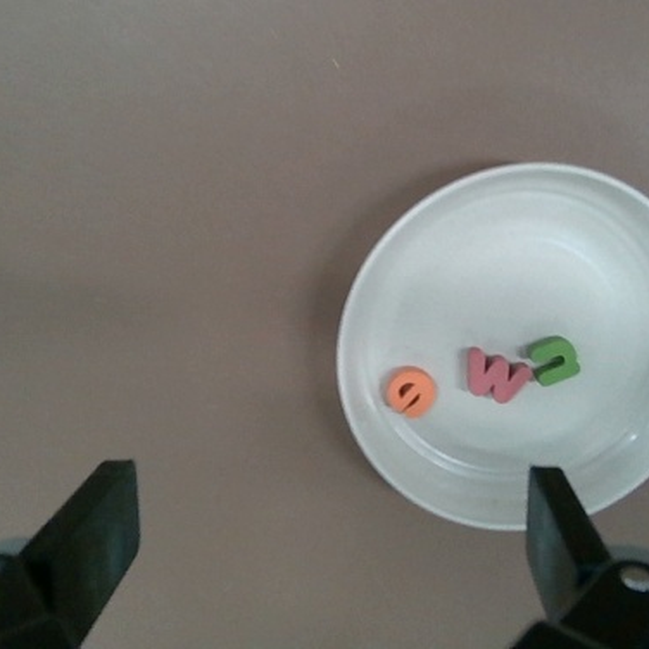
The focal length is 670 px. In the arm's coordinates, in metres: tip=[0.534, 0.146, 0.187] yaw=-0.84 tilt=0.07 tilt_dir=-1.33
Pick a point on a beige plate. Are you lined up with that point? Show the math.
Beige plate: pixel (636, 271)
Where the gripper would land: (335, 295)
Offset right in the picture ≈ 0.159 m
Offset up in the picture ≈ 0.012 m
Picture right, in the arm's axes = (cos(yaw), sin(yaw)) = (cos(-0.84), sin(-0.84)) = (0.667, -0.745)
Picture up, in the arm's axes = (-sin(yaw), cos(yaw)) = (0.745, 0.667)
Move = offset right · picture right + offset up · picture up = 0.159 · (0.667, -0.745) + 0.012 · (0.745, 0.667) = (0.115, -0.110) m
New position = tip + move = (0.534, 0.146) + (0.115, -0.110) = (0.649, 0.036) m
Distance to move = √(0.115² + (-0.110)²) = 0.159 m
Lined up (within 0.02 m)? 0.159 ≥ 0.02, so no
